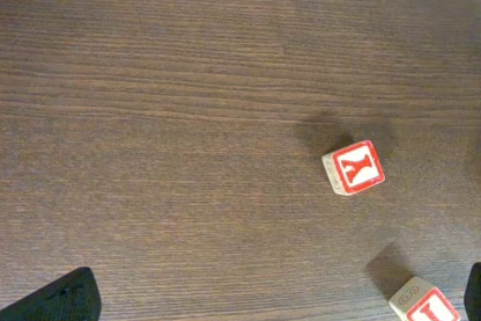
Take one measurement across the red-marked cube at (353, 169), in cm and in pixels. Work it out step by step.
Actual size ≈ 3.1 cm
Edge pixels: (345, 147), (362, 190)
Size in pixels = √((362 - 345)² + (190 - 147)²) = 46 px
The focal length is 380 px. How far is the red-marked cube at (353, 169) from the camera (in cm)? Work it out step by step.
Depth = focal length · actual size / size in pixels = 380 · 3.1 / 46 = 25.6 cm
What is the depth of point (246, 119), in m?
0.28
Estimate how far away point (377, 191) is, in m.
0.29
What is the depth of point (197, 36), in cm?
28.0
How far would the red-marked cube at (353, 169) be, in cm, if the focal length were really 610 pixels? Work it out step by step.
Depth = focal length · actual size / size in pixels = 610 · 3.1 / 46 = 41.1 cm
